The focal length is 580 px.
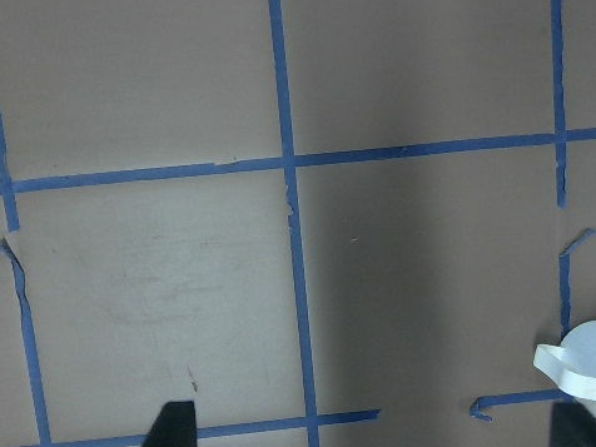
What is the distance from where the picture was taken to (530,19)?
0.48m

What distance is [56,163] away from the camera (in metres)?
0.50

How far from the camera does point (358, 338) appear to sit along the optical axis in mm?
526

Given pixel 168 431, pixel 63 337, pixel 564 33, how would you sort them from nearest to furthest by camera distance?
pixel 168 431 < pixel 564 33 < pixel 63 337

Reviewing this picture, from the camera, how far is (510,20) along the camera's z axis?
481mm

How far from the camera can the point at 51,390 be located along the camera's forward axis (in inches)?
20.90

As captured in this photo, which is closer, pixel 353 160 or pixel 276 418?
pixel 353 160

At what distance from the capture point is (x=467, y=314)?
523 millimetres

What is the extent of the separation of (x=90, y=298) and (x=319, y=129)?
248mm

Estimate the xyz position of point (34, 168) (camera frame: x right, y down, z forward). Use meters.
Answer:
(-0.222, -0.047, 0.499)

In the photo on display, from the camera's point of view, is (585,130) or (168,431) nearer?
(168,431)

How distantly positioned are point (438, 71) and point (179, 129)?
22.7 centimetres

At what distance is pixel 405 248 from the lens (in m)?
0.51

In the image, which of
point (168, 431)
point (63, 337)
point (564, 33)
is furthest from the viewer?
point (63, 337)

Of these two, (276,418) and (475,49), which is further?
(276,418)

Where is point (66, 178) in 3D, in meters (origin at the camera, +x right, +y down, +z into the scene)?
(-0.196, -0.039, 0.501)

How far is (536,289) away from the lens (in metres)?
0.52

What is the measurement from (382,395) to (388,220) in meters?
0.16

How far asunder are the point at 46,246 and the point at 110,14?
0.20 meters

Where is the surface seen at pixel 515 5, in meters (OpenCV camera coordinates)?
(0.185, -0.186, 0.479)

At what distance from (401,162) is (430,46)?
101mm

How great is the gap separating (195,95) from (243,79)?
4.2 cm

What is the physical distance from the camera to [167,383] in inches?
20.90
